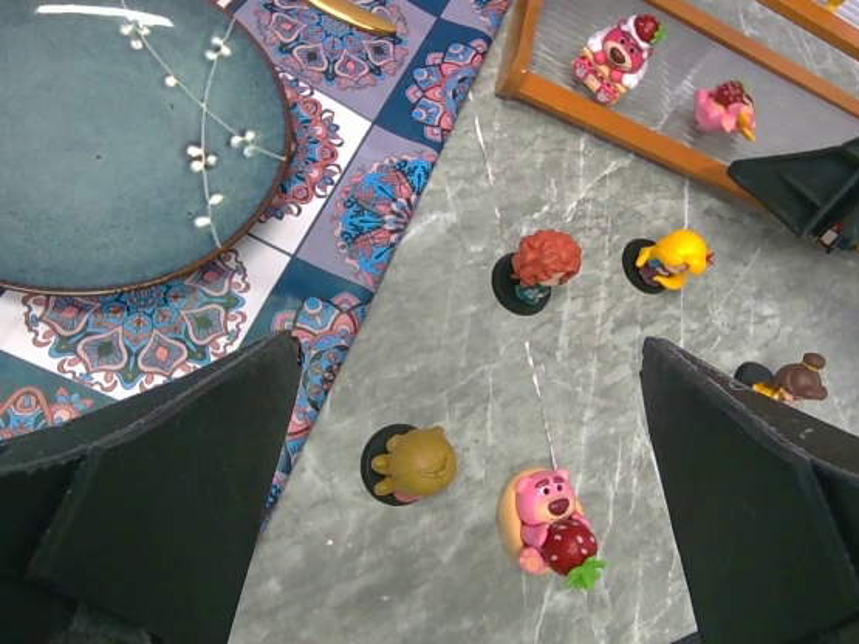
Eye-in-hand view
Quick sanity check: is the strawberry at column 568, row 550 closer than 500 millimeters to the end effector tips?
yes

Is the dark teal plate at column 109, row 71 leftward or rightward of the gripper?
left

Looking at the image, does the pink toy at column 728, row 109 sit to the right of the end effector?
yes

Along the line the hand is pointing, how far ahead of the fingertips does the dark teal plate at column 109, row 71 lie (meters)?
approx. 0.238 meters

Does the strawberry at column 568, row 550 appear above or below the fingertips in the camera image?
below

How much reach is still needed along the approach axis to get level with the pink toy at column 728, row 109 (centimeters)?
approx. 34.9 centimeters

